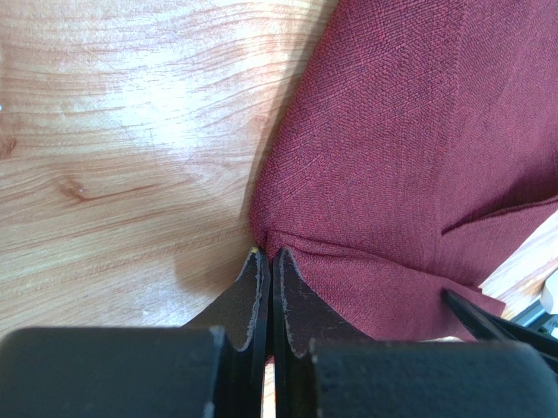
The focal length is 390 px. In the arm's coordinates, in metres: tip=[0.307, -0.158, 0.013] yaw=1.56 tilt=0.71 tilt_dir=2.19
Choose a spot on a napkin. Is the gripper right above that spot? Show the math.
Napkin: at (433, 132)
Going straight down, the gripper lands at: (261, 247)
Error right in the image ~ 0.089 m
Error up in the image ~ 0.036 m
Image right, in the arm's axes = (cos(yaw), sin(yaw)) = (cos(1.56), sin(1.56)) = (0.011, 1.000)
Image up, in the arm's axes = (-sin(yaw), cos(yaw)) = (-1.000, 0.011)
Move = error right * image right + error up * image up = 0.089 * (0.011, 1.000) + 0.036 * (-1.000, 0.011) = (-0.035, 0.089) m
Target = tip + move = (0.307, -0.158) + (-0.035, 0.089) = (0.272, -0.069) m
Distance to move = sqrt((-0.035)**2 + 0.089**2) = 0.096 m
Lined up (within 0.02 m)? 0.096 >= 0.02, so no
